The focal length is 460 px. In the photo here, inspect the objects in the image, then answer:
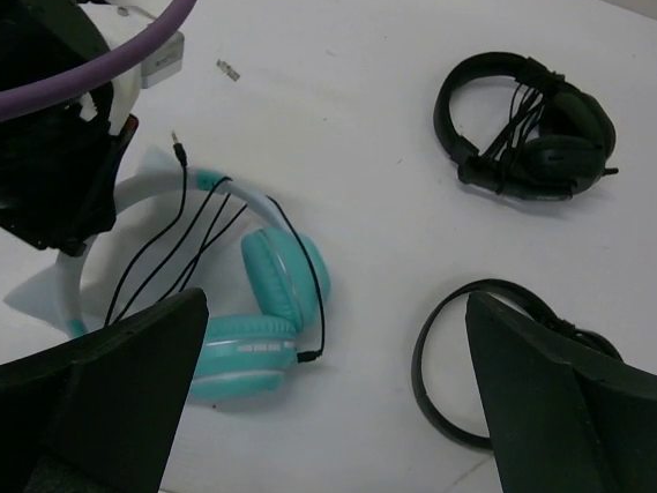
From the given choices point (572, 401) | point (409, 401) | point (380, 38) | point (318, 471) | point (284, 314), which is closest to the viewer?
point (572, 401)

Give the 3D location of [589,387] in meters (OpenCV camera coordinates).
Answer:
(0.043, 0.023, 0.072)

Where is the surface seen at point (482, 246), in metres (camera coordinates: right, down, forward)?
(0.154, 0.000, 0.446)

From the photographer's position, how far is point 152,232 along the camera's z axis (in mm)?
411

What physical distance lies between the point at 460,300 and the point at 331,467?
0.184 metres

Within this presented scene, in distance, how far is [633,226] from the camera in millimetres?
478

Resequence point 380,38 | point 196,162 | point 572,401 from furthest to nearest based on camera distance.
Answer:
point 380,38, point 196,162, point 572,401

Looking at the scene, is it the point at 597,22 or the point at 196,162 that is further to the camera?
the point at 597,22

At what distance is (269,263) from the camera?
0.345m

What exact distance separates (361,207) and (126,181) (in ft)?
0.685

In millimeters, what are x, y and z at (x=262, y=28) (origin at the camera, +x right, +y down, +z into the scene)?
(-73, -243, 505)

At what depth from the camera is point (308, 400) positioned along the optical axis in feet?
1.241

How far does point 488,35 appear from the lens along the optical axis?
1.790 ft

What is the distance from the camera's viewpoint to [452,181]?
0.467 m

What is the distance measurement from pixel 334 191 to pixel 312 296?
14.0 cm

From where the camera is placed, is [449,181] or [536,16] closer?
[449,181]

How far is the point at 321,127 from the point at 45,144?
280 millimetres

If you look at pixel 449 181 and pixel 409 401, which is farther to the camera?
pixel 449 181

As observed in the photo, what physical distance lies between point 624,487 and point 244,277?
14.30 inches

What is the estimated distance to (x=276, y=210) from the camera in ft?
1.296

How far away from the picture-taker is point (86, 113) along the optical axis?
0.801 feet

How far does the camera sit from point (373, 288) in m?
0.418

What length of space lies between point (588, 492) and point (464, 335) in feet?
1.154
